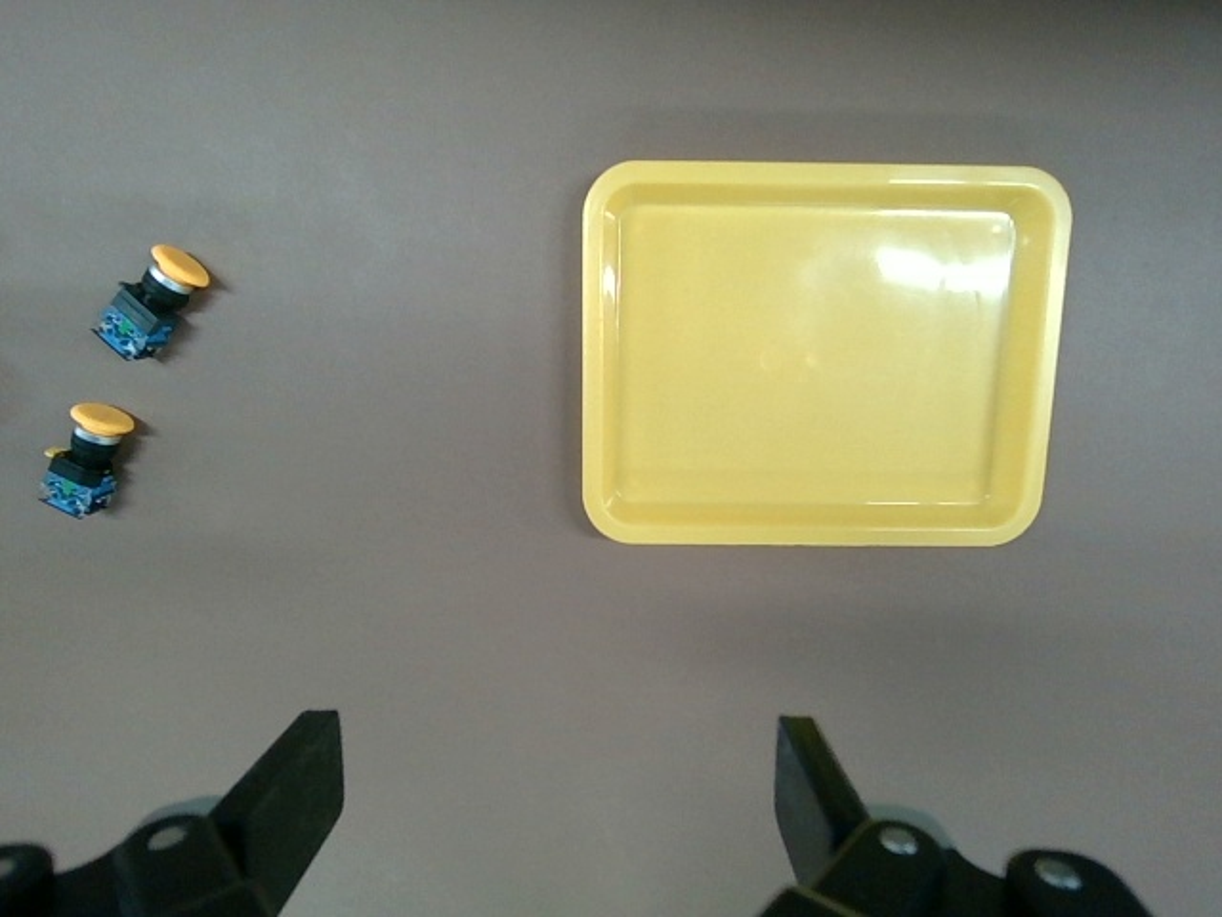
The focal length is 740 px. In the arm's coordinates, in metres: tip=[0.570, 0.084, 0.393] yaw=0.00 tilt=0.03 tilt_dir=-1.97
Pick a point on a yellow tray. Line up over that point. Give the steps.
Yellow tray: pixel (821, 342)
Where the gripper would land: (601, 472)
Offset right in the image ≈ 0.162 m
Offset up in the image ≈ 0.090 m
Image right, in the arm's axes = (cos(yaw), sin(yaw)) = (cos(0.00), sin(0.00)) = (1.000, 0.000)
Image up, in the arm's axes = (-sin(yaw), cos(yaw)) = (0.000, 1.000)
Move = offset right × image right + offset up × image up = 0.162 × (1.000, 0.000) + 0.090 × (0.000, 1.000) = (0.162, 0.090) m
Goal = tip + move = (0.570, 0.084) + (0.162, 0.090) = (0.732, 0.174) m
Distance to move = √(0.162² + 0.090²) = 0.185 m
Lined up already (within 0.02 m)? 0.185 ≥ 0.02, so no
